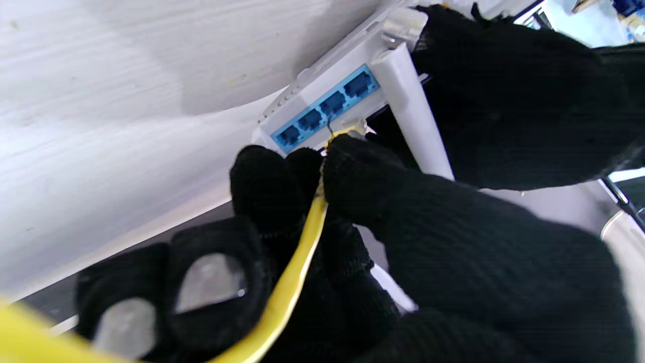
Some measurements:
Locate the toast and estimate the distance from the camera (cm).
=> No toast in view, so I can't say.
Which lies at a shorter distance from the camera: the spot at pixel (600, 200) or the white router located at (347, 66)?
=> the white router located at (347, 66)
